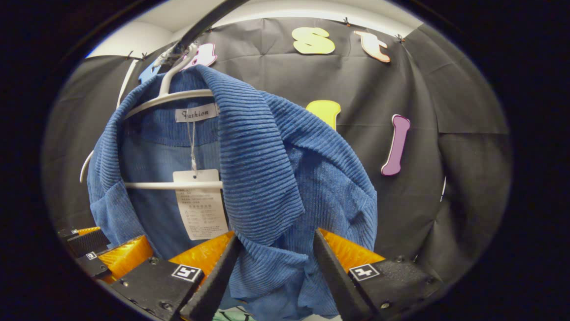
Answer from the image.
camera to the surface at [142, 168] distance pls
Give it in cm. Format: JSON
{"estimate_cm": 11.0}
What's the z-distance of the surface at [206, 69] from the camera? Give it in cm. Format: JSON
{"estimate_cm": 9.3}
How far off is the surface at [252, 204] from whoever took this picture? Give it in cm. Format: JSON
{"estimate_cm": 9.7}
Depth-wise, the surface at [210, 119] or the surface at [408, 162]: which comes first? Format: JSON
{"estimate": "surface at [210, 119]"}
is the surface at [185, 75] closer than 20 cm to the camera
Format: JSON
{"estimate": true}
Can you tell how far the surface at [210, 233] is from the camera? Give it in cm. Format: JSON
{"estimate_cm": 13.0}
How far off is the surface at [408, 162] from the surface at [206, 69]? Give it in cm. Format: JSON
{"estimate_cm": 78.5}
